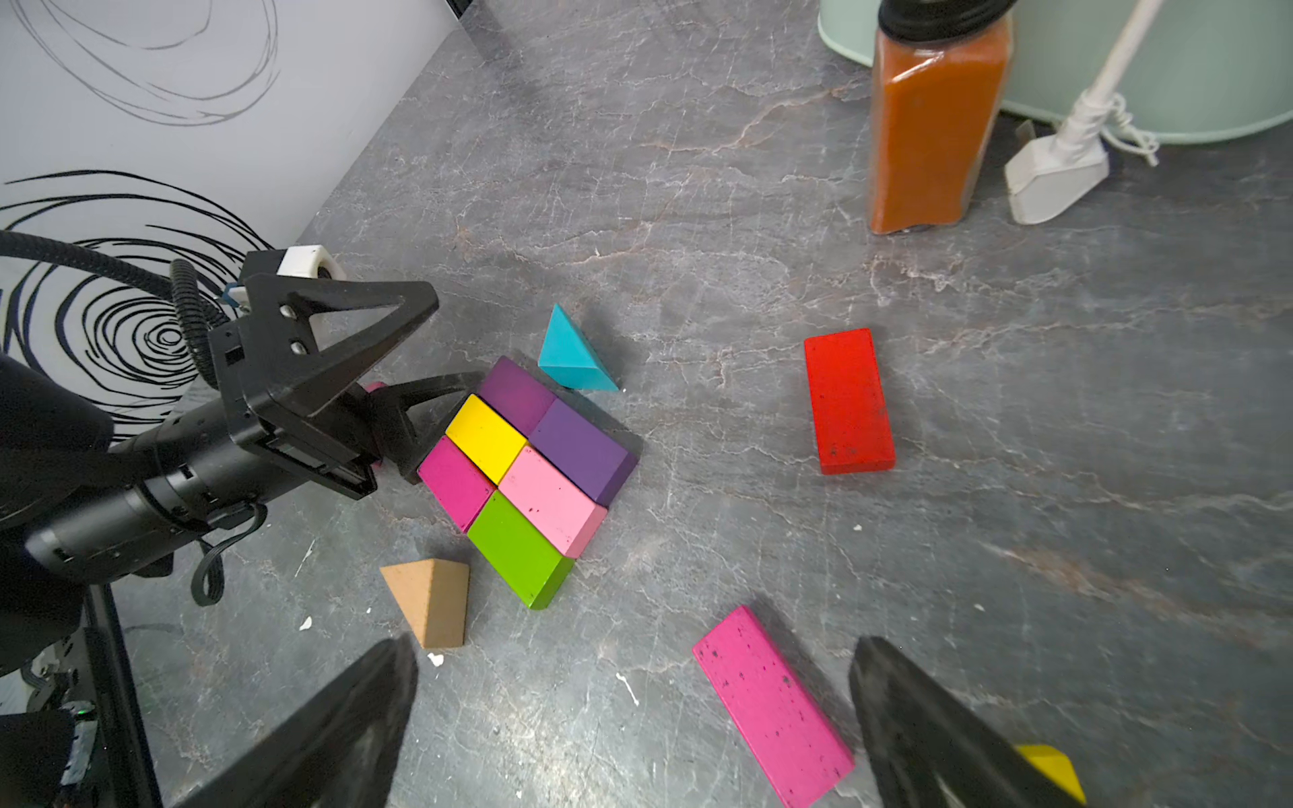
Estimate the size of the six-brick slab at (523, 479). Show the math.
Physical span ≈ 8.8 cm
Opposite edges: (474, 543), (576, 412)
Span in pixels = √((576 - 474)² + (543 - 412)²) = 166 px
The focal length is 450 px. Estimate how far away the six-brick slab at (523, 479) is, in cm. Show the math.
Distance = focal length × physical span / span in pixels = 450 × 8.8 / 166 = 23.9 cm
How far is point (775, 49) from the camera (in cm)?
32.4
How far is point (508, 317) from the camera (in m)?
0.33
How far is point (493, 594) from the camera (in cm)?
25.3
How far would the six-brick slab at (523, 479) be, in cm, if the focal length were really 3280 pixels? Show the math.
Distance = focal length × physical span / span in pixels = 3280 × 8.8 / 166 = 173.9 cm
